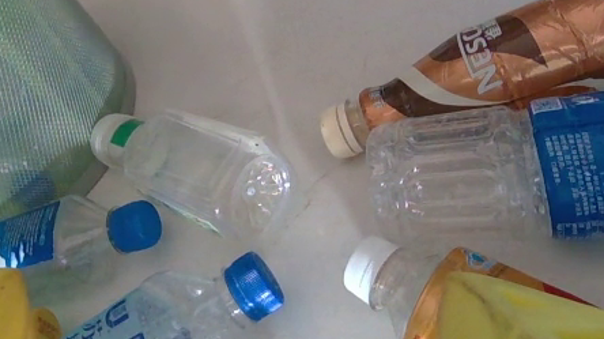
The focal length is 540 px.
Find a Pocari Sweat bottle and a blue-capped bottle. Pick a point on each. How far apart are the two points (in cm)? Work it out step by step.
Pocari Sweat bottle: pixel (562, 168), depth ≈ 21.4 cm
Blue-capped bottle: pixel (176, 331), depth ≈ 26.1 cm
Difference in the image plane ≈ 18.2 cm
Depth difference = 26.1 − 21.4 = 4.7 cm
Distance = √(difference in the image plane² + depth difference²) = √(18.2² + 4.7²) = 18.8 cm
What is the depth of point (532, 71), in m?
0.254
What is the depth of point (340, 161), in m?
0.334
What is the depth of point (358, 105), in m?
0.309
